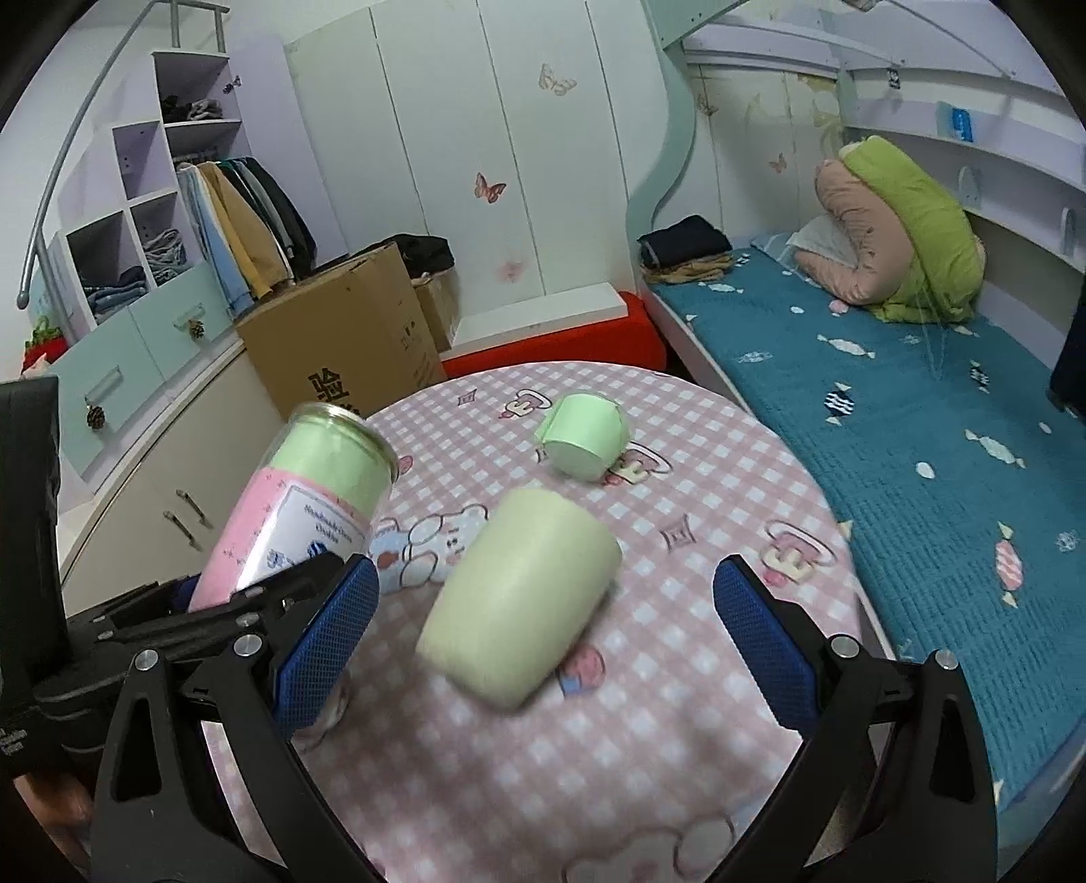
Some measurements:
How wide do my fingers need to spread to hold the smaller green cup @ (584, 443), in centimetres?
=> The smaller green cup @ (584, 443): about 7 centimetres.
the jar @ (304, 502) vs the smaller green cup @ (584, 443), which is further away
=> I think the smaller green cup.
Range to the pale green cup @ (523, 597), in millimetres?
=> Maybe 184 millimetres.
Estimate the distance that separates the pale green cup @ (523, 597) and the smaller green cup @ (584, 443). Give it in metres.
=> Roughly 0.14 metres.
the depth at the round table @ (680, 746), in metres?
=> Somewhere near 0.16 metres.
